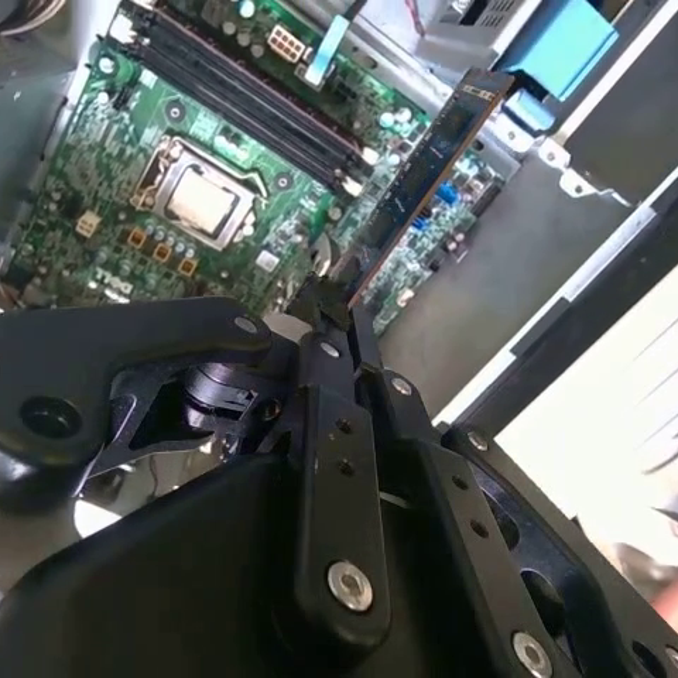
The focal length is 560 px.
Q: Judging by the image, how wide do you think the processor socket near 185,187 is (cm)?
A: 5.1 cm, roughly.
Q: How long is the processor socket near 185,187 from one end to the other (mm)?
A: About 72 mm.
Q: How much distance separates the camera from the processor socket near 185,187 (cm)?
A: Depth: 34.6 cm.
